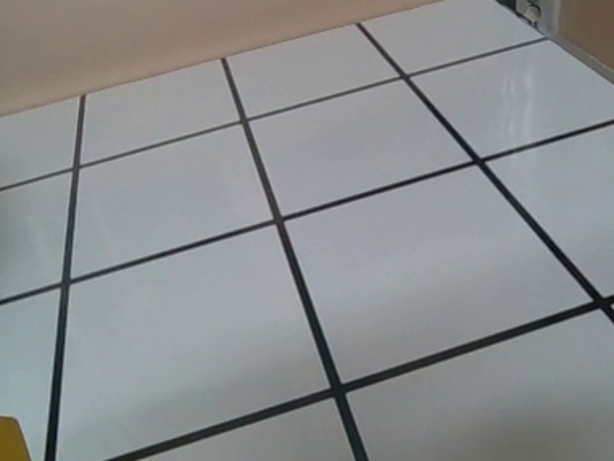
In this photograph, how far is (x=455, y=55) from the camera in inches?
15.44

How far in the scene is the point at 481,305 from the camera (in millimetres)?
237

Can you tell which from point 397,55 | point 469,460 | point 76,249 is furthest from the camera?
point 397,55

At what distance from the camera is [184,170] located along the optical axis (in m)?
0.345

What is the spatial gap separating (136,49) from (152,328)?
0.269 meters

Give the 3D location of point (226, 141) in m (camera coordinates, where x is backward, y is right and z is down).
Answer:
(-0.360, -0.045, -0.051)

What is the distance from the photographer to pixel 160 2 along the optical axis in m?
0.446

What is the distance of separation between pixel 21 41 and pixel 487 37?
316 millimetres

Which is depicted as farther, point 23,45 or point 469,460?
point 23,45

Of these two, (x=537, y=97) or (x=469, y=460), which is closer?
(x=469, y=460)

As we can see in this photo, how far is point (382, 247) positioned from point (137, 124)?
197 millimetres

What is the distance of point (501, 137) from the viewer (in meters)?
0.317

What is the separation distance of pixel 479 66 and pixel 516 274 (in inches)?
6.92

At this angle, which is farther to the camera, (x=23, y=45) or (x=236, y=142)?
(x=23, y=45)

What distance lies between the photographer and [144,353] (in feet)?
0.814

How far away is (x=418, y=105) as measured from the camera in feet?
1.161

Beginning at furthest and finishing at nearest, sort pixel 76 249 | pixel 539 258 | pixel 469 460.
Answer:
pixel 76 249, pixel 539 258, pixel 469 460

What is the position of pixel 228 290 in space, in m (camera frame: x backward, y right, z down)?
(-0.267, -0.033, 0.025)

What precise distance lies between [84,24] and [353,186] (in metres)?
0.255

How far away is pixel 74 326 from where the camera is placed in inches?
10.47

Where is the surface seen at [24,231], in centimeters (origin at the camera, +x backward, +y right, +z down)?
(-32.6, -14.4, 0.0)

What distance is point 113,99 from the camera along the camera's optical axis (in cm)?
42.8

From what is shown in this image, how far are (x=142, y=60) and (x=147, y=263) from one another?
0.227 metres
